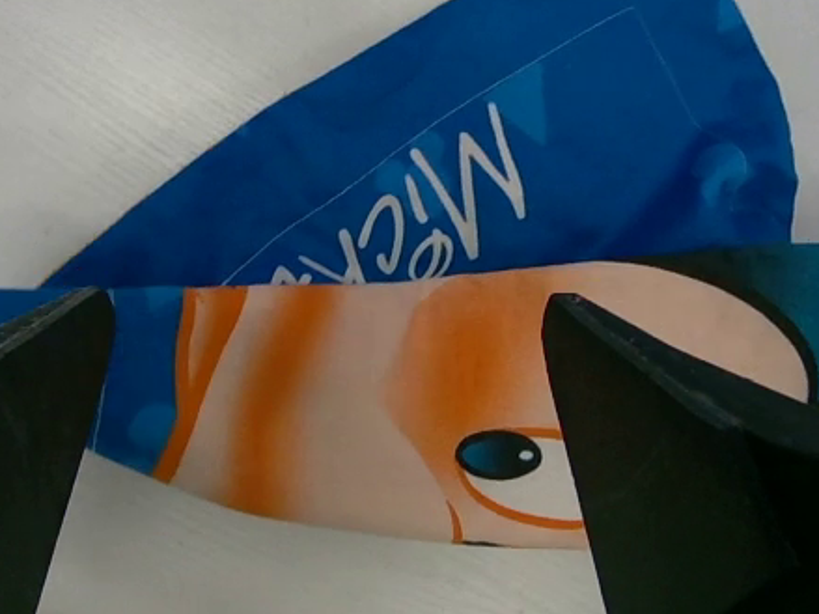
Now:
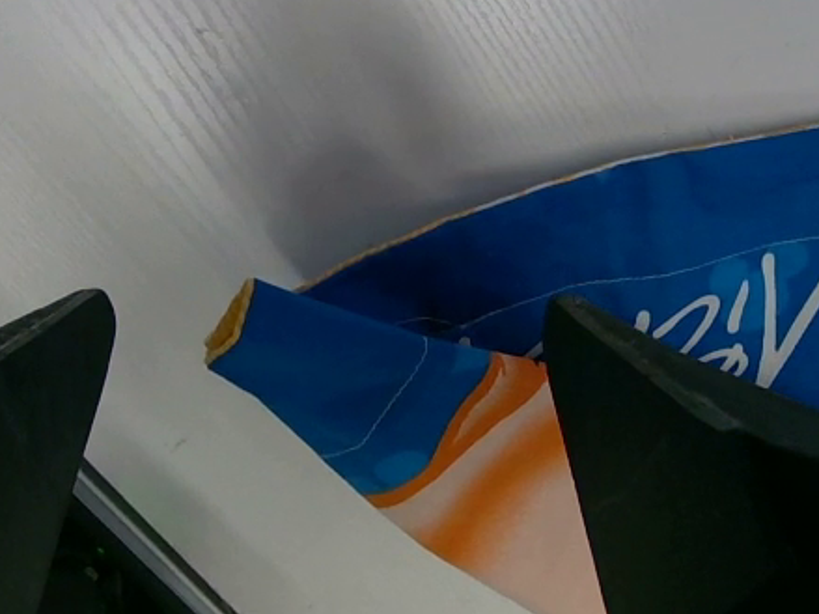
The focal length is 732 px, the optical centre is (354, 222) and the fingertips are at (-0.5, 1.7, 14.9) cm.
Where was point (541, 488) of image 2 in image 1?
[308, 406]
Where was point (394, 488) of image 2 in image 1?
[162, 452]
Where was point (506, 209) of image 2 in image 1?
[177, 185]
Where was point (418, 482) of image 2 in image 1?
[180, 436]
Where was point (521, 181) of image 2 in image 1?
[183, 163]
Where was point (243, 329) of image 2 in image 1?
out of view
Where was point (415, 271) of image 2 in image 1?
[127, 263]
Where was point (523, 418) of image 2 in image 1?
[246, 338]
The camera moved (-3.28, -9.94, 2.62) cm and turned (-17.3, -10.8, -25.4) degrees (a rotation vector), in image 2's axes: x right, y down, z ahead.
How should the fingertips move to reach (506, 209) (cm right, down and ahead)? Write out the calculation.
Match in image 1: (177, 185)
Lens distortion: small
With the camera's turn undone = (177, 185) rotated by (17.3, 10.8, 25.4) degrees = (392, -84)
Shift in y = -84 − 209 = -293 px
Pixels from centre = -84 − 222 = -306 px
Depth = (focal length × move down − pixels from centre × move ahead) / shift = (732 × (-9.94) − (-306) × 2.62) / (-293) = (-7276.08 − (-801.72)) / (-293) = -6474.36 / (-293) = 22.1 cm
Right of the camera = (x − centre x) × depth / focal length = (506 − 354) × 22.1 / 732 = 4.6 cm
Down from the camera = (y − centre y) × depth / focal length = (209 − 222) × 22.1 / 732 = -0.4 cm
Offset = (right, down, depth) − fingertips = (4.6, -0.4, 22.1) − (-0.5, 1.7, 14.9) = (5.1, -2.1, 7.2) cm
If I closed now, would that point be between the fingertips? no
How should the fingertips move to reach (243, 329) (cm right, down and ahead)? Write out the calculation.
Match in image 1: out of view, so can't triangulate
Estimated depth ≈ 16.1 cm
Right of the camera = (x − centre x) × depth / focal length = (243 − 354) × 16.1 / 732 = -2.4 cm
Down from the camera = (y − centre y) × depth / focal length = (329 − 222) × 16.1 / 732 = 2.4 cm
Offset = (right, down, depth) − fingertips = (-2.4, 2.4, 16.1) − (-0.5, 1.7, 14.9) = (-1.9, 0.7, 1.2) cm
If I closed now, would that point be between the fingertips? maybe
